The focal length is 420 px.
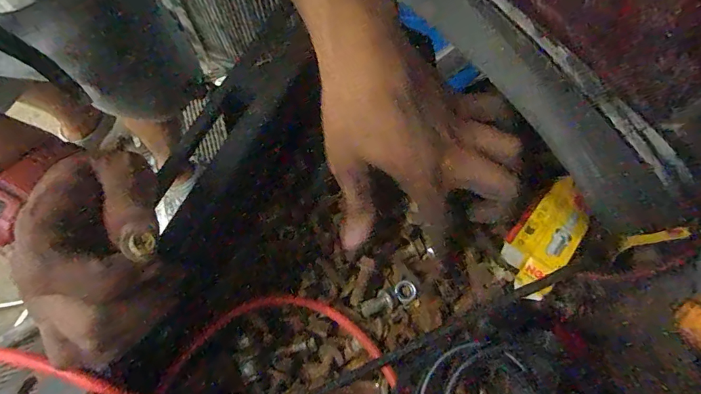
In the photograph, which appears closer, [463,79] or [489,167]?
[463,79]

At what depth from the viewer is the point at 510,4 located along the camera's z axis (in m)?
0.205

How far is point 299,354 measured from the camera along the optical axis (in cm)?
32.1

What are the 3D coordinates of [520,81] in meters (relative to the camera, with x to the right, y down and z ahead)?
(0.092, -0.063, 0.226)

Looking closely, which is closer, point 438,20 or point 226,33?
point 438,20

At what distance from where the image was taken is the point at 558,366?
302 millimetres

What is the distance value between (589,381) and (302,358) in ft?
0.675

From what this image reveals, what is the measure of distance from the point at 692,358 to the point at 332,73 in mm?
288

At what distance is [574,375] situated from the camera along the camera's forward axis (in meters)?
0.296

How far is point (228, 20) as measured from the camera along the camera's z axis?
1098 millimetres

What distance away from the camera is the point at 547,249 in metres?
0.309

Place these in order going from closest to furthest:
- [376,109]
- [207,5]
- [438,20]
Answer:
[438,20]
[376,109]
[207,5]

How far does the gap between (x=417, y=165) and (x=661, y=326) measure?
195 mm

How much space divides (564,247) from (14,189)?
0.366 meters

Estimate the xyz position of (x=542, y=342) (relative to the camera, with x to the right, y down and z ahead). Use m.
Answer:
(0.143, 0.108, 0.310)

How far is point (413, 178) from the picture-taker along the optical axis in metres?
0.274

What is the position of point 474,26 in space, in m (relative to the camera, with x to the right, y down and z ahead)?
(0.066, -0.090, 0.220)

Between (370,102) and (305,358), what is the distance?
198 millimetres

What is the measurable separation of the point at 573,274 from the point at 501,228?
64mm

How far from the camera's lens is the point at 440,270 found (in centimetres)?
34.3

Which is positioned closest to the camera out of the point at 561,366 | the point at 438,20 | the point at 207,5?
the point at 438,20

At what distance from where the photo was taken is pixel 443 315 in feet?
1.101

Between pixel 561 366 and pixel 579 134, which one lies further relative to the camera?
pixel 561 366
